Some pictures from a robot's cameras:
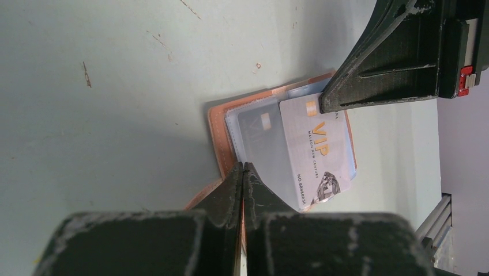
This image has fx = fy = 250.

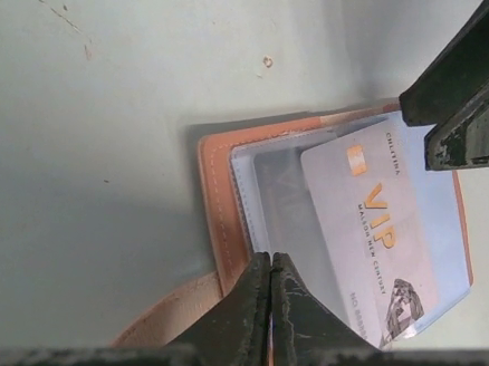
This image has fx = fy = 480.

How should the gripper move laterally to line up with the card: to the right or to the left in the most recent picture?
right
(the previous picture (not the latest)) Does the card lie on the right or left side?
right
